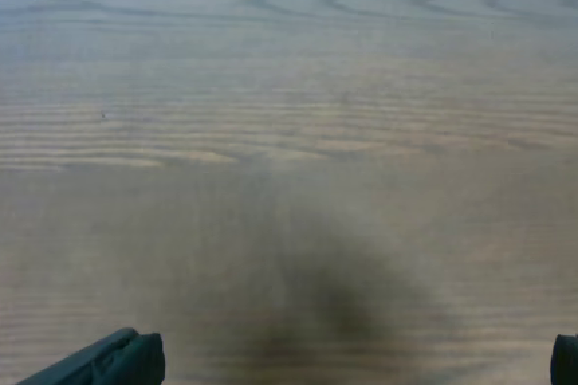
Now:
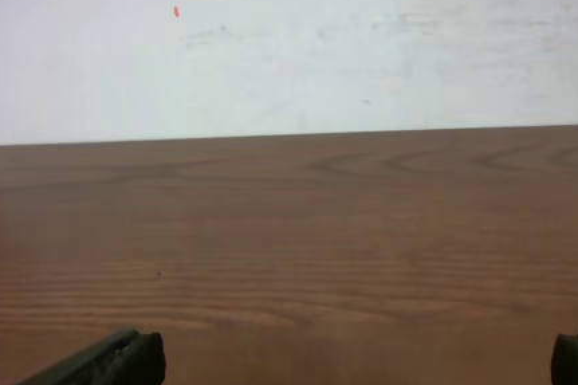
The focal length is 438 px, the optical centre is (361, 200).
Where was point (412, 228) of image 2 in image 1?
[346, 72]
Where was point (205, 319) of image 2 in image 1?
[156, 158]
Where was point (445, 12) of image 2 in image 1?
out of view
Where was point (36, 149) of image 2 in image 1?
out of view
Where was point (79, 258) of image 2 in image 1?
[15, 99]
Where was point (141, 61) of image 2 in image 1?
out of view
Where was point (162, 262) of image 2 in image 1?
[104, 104]
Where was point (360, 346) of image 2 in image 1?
[296, 180]
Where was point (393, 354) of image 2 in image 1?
[324, 186]
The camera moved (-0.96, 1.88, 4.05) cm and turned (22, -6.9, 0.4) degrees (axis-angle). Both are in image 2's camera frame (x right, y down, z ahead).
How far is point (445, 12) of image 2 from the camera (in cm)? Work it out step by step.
In image 1: out of view, so can't triangulate
Depth by eye: about 54.1 cm
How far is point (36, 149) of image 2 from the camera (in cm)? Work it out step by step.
In image 1: out of view, so can't triangulate
Depth by eye: about 60.0 cm
